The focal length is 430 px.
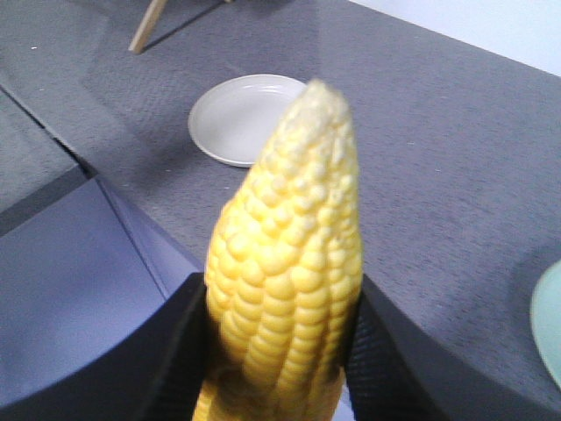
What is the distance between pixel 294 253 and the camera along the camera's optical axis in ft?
0.304

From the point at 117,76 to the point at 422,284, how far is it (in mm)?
616

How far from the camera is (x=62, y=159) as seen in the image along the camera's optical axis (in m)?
0.657

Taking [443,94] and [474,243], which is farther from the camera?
[443,94]

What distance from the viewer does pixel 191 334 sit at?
92mm

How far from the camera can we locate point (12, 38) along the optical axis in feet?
2.923

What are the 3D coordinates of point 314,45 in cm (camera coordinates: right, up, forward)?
(6.0, 27.5, 79.0)

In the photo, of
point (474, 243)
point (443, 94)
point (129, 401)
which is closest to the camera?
point (129, 401)

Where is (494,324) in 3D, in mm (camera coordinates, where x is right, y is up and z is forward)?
(216, -129, 446)

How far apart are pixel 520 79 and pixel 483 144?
166mm

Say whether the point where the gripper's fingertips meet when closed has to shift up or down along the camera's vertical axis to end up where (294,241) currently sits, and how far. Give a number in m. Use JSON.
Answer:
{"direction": "up", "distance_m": 0.020}

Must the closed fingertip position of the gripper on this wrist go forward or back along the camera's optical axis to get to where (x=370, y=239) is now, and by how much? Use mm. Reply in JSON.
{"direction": "forward", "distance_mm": 392}

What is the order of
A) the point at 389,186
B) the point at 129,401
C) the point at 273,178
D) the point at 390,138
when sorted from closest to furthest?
the point at 129,401
the point at 273,178
the point at 389,186
the point at 390,138

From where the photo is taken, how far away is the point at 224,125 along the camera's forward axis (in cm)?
66.8

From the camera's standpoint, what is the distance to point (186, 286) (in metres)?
0.106

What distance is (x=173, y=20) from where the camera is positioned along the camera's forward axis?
88.7cm

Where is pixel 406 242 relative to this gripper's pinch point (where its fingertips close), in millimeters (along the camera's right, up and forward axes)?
(146, -23, 388)

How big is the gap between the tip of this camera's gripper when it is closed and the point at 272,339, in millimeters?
23

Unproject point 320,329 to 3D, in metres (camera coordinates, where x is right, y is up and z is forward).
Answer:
(0.009, -0.030, 0.099)

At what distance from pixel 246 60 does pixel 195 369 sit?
73.9 centimetres

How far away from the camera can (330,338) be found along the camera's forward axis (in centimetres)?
10.2

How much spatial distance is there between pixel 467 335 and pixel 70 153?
1.946 feet

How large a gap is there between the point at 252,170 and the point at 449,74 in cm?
69.3

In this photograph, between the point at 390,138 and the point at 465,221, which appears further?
the point at 390,138

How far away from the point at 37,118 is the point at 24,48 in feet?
0.785

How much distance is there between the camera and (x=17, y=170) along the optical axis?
652mm

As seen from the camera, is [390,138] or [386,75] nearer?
[390,138]
